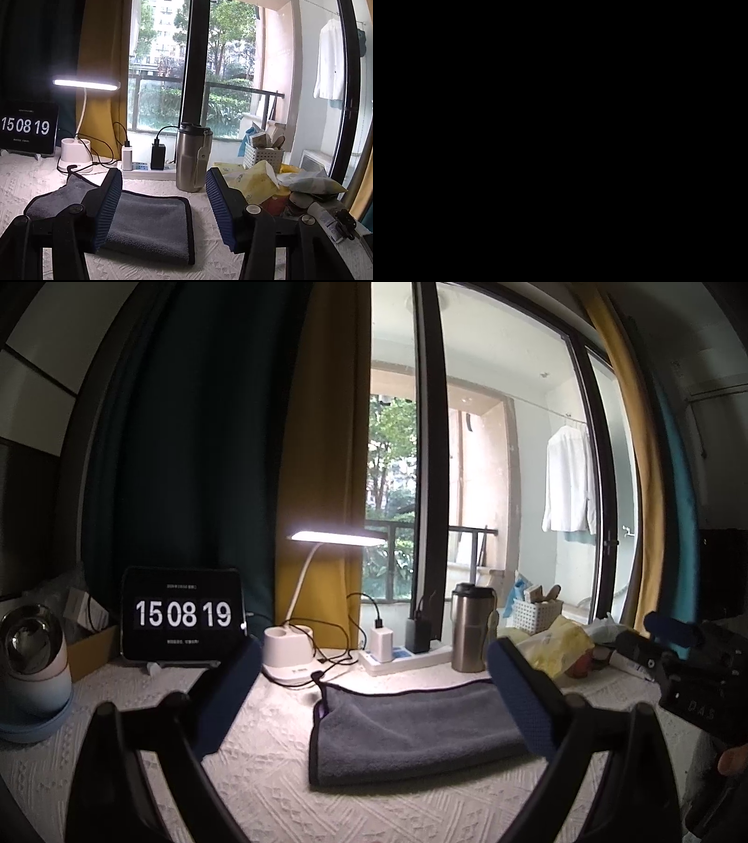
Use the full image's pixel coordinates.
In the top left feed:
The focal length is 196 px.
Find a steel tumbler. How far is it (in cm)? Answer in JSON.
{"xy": [193, 157], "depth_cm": 44.7}
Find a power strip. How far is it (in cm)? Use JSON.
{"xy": [147, 168], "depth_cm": 53.8}
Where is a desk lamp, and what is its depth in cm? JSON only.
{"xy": [77, 153], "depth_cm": 53.3}
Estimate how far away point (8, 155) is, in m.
0.474
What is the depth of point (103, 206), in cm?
8.0
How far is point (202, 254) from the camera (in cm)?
24.8
